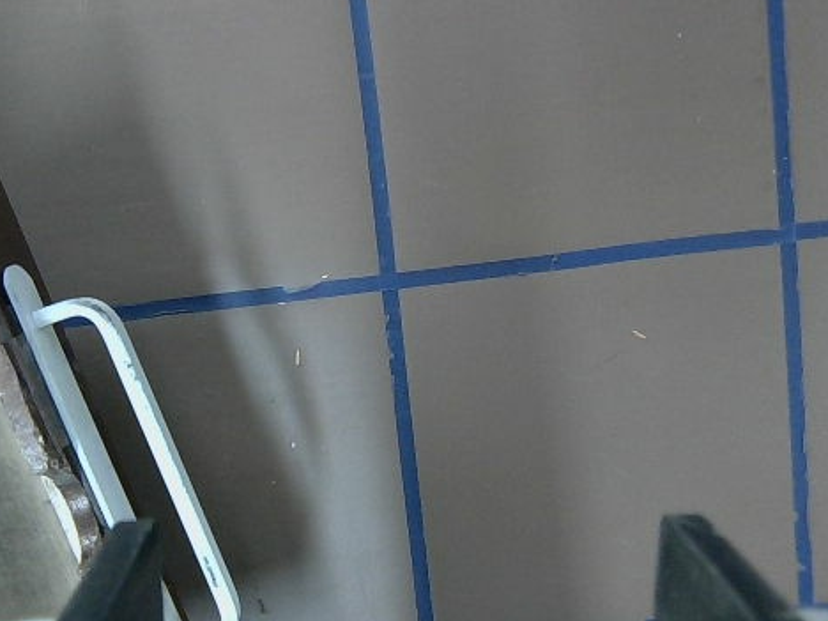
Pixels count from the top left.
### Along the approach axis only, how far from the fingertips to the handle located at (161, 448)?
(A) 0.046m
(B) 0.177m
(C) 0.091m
B

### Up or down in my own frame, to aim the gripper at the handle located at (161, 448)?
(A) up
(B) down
B

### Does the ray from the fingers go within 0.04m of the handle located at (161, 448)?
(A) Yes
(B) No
B

